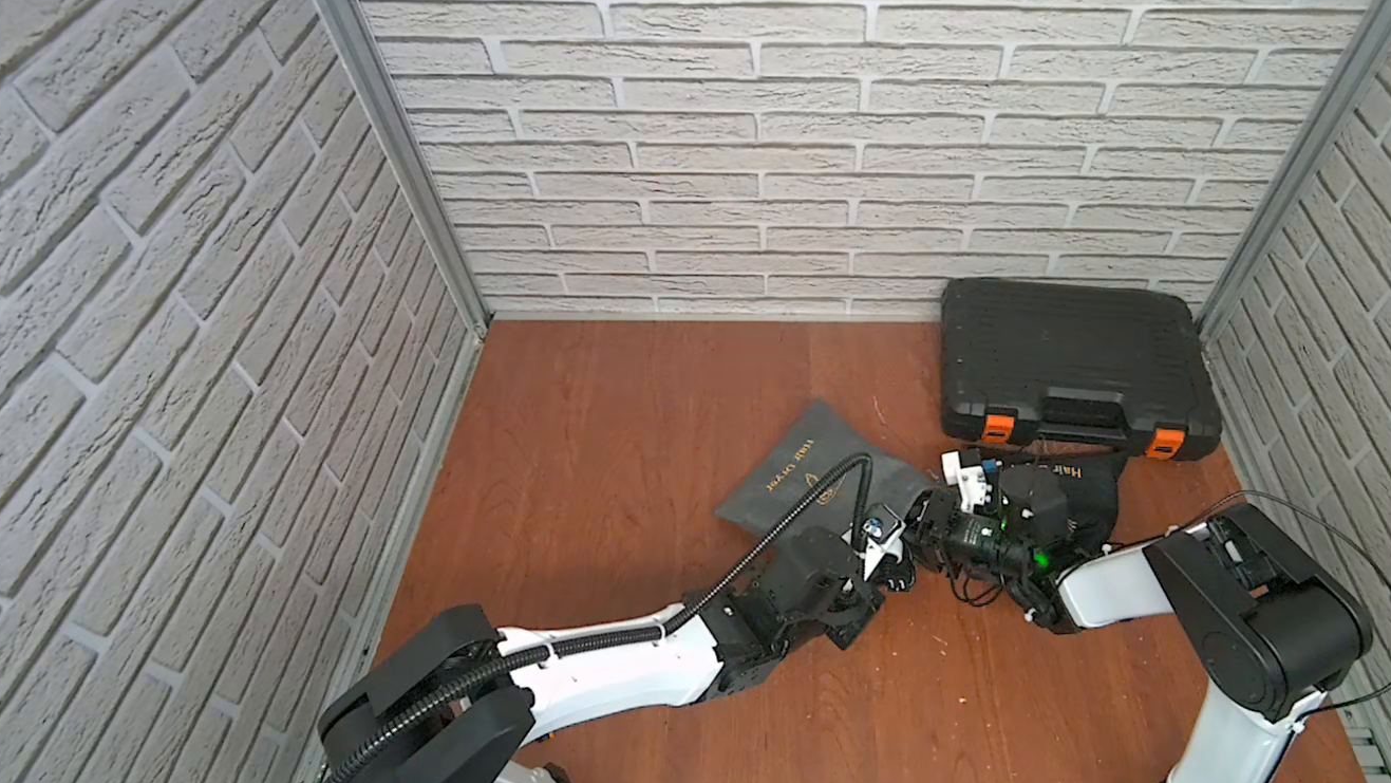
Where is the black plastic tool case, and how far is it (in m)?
(1140, 362), 1.071 m
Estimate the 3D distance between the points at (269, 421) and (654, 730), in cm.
51.3
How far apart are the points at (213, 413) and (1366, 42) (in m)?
1.286
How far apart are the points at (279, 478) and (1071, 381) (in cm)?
95.6
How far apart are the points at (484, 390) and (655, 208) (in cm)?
37.7
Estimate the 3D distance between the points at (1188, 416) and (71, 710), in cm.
116.7
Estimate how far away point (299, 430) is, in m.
0.831
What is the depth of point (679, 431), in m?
1.091
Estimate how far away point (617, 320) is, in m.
1.248
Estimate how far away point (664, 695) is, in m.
0.574
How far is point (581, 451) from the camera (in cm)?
106.9
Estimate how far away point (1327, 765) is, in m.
0.823
